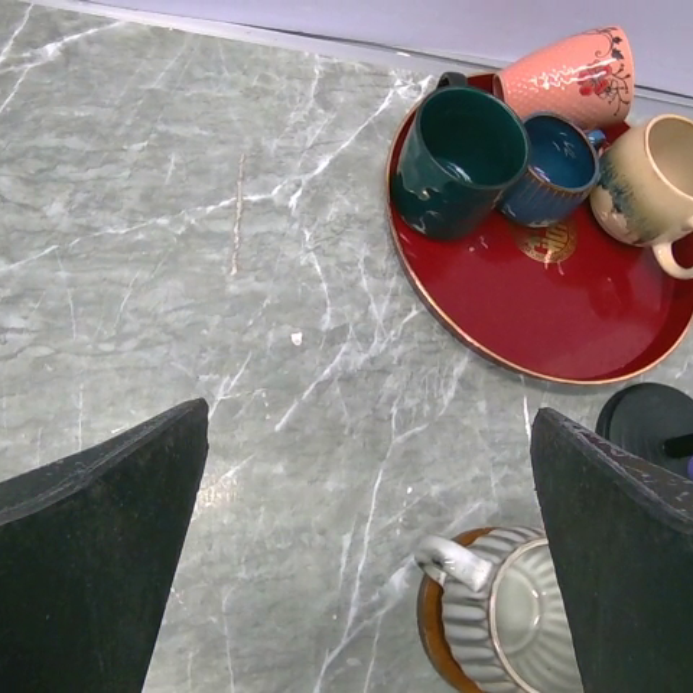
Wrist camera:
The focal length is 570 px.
how far do I still have to push forward to be even with the teal cup at (x=465, y=152)
Tell me briefly. The teal cup at (x=465, y=152) is 335 mm ahead.
In gripper-forward terms, how far away is the red plate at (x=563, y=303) from the tips? Tell me briefly. 258 mm ahead.
How far left or right should I steer the arm to line up with the red plate? Tell me briefly. Probably 150 mm right.
Which way is the teal cup at (x=465, y=152), left or right of the gripper jaws? Tell me briefly. I'm going with right.
